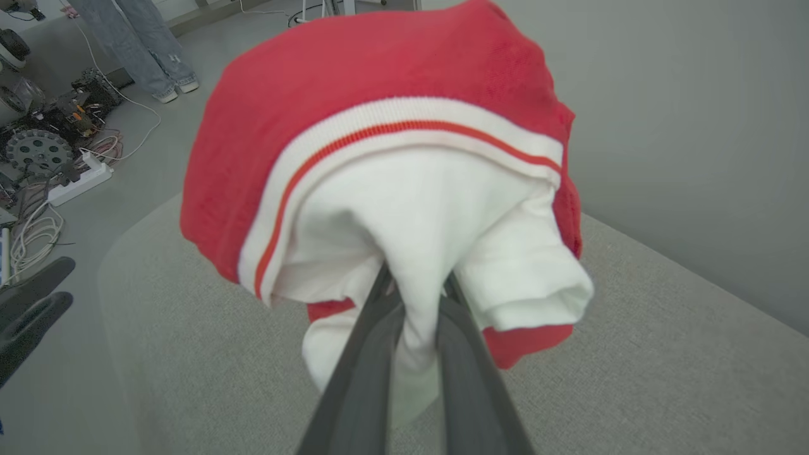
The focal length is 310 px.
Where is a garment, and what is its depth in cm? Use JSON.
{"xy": [144, 46], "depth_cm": 167.9}
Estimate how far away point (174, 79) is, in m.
1.83
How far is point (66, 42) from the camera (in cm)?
177.1
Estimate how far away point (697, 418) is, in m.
0.22
